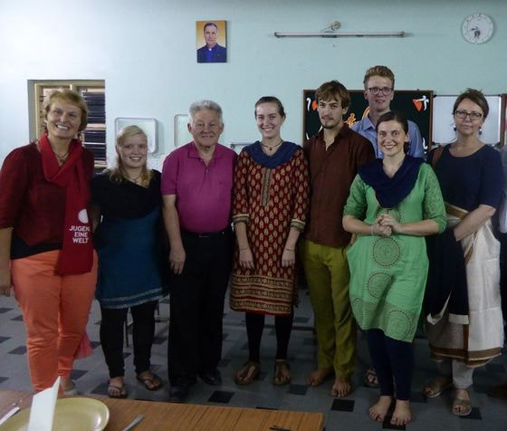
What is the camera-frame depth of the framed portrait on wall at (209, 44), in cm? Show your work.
Edge pixels: (211, 20), (211, 63)
Physical size parallel to the image plane ≈ 39.6 cm
Size in the image = 63 - 20 = 43 px
Focal length ≈ 540 px
Depth = focal length * physical size / size in the image = 540 * 39.6 / 43 = 497.3 cm
